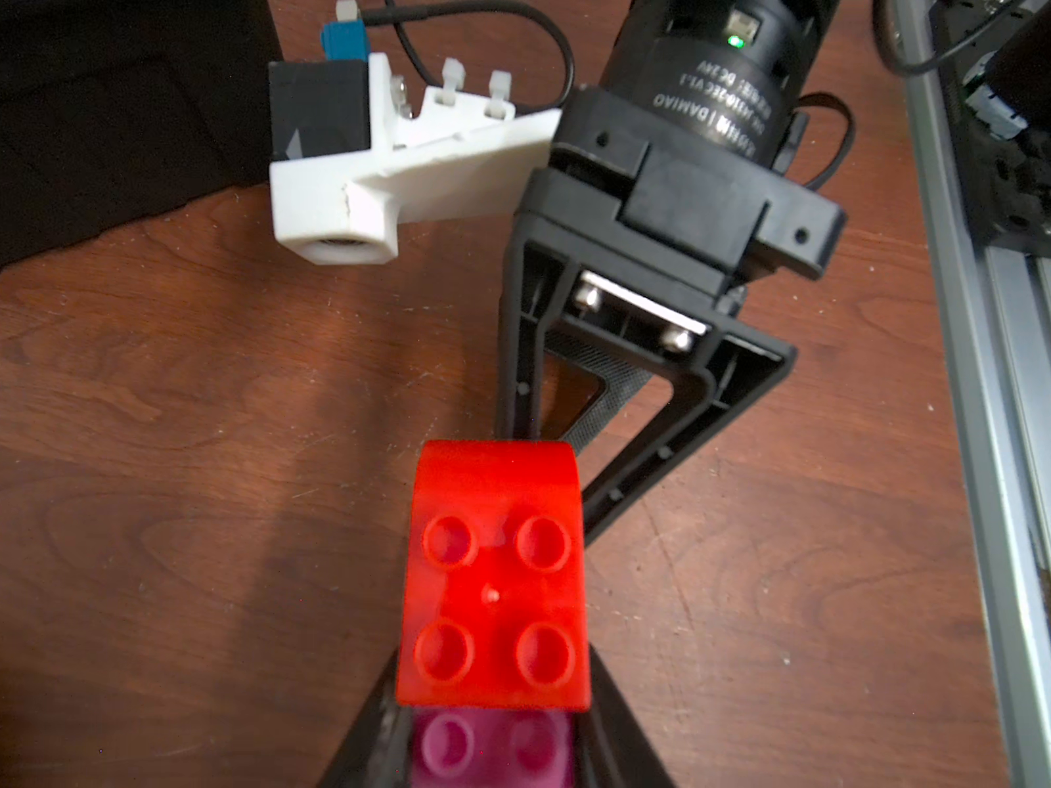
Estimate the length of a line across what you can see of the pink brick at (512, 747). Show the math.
Actual size ≈ 2.5 cm
Endpoints: (412, 747), (573, 747)
Size in pixels = 573 - 412 = 161 px
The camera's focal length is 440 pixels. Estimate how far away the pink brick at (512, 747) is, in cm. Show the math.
Depth = focal length · actual size / size in pixels = 440 · 2.5 / 161 = 6.8 cm
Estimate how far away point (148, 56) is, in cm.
15.4
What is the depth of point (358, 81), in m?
0.122
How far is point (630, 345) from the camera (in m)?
0.106
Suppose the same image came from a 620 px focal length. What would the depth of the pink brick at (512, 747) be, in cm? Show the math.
Depth = focal length · actual size / size in pixels = 620 · 2.5 / 161 = 9.6 cm
